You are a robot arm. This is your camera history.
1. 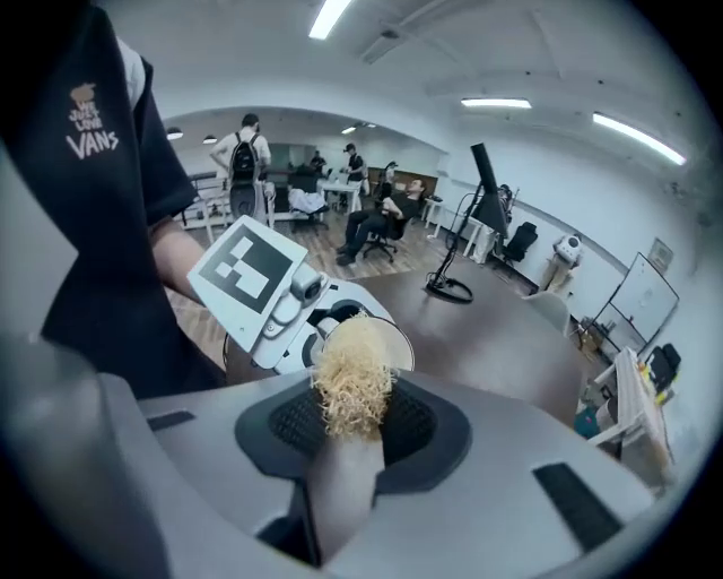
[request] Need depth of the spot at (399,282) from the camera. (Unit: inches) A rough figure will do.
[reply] Roughly 25 inches
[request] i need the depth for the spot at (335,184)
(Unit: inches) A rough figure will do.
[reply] Roughly 132 inches
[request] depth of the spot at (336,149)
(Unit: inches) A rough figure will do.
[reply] Roughly 174 inches
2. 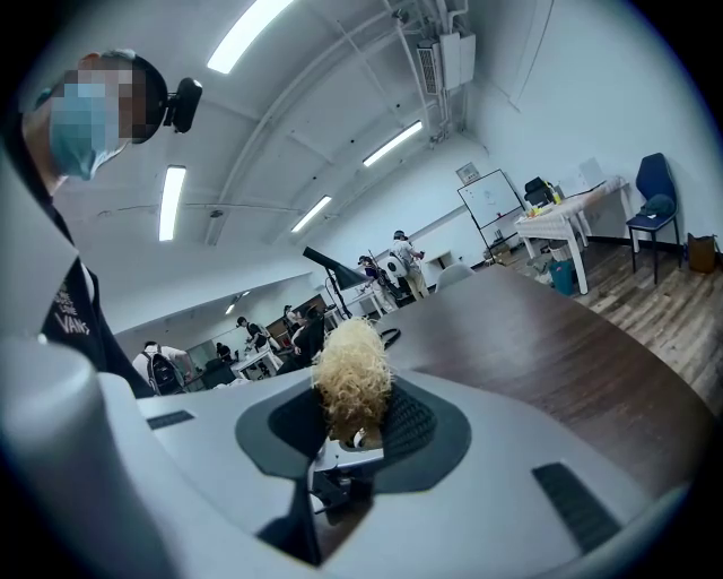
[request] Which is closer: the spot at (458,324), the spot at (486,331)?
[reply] The spot at (486,331)
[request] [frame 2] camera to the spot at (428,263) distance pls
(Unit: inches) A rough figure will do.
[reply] Roughly 152 inches
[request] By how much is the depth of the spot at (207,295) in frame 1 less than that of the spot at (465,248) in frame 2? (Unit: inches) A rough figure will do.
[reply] 134 inches
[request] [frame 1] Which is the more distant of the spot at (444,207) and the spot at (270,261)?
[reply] The spot at (444,207)
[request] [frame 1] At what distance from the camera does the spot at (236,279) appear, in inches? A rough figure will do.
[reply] Roughly 4 inches
